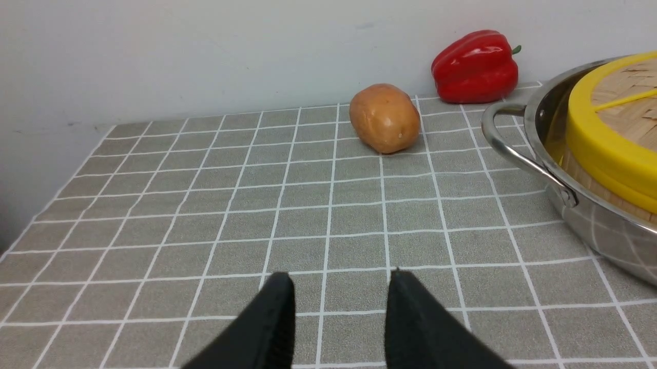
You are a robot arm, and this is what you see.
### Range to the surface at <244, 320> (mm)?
90 millimeters or so.

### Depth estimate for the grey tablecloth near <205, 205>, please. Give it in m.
0.412 meters from the camera.

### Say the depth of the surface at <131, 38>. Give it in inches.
Roughly 20.0 inches.

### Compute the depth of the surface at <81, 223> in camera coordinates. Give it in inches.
Its depth is about 16.2 inches.

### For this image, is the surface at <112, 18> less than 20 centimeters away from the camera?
no

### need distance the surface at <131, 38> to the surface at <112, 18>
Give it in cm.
Roughly 2.6 centimeters in a straight line.

